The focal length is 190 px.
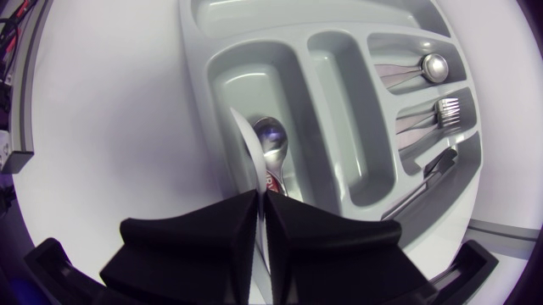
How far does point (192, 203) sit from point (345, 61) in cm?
16.0

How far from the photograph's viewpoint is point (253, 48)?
0.380ft

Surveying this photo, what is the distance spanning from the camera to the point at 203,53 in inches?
4.23

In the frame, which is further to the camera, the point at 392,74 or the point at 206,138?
the point at 392,74

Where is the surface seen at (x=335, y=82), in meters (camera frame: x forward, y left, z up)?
(0.144, -0.058, 0.049)

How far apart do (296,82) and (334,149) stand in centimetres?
4.9

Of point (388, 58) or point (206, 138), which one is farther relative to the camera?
point (388, 58)

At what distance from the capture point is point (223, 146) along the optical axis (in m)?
0.110

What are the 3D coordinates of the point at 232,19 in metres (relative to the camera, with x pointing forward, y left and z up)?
(0.144, 0.028, 0.109)

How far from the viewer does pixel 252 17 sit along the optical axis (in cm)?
14.7

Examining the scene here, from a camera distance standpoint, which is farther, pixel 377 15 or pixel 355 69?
pixel 377 15

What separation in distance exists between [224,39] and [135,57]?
90 mm

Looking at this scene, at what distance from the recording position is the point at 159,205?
0.129 m

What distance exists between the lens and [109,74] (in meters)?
0.124

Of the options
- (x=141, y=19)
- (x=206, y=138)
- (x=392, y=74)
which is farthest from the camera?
(x=392, y=74)

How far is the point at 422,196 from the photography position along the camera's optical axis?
0.167m

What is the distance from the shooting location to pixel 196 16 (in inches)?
4.97

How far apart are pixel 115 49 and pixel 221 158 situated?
0.150 m

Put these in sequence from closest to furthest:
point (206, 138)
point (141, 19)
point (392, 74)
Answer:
1. point (206, 138)
2. point (141, 19)
3. point (392, 74)

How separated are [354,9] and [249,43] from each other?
0.162 meters

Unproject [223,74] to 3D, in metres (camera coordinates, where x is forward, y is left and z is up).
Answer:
(0.133, 0.029, 0.049)

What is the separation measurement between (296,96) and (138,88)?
0.408ft

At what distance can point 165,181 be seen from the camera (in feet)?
0.428
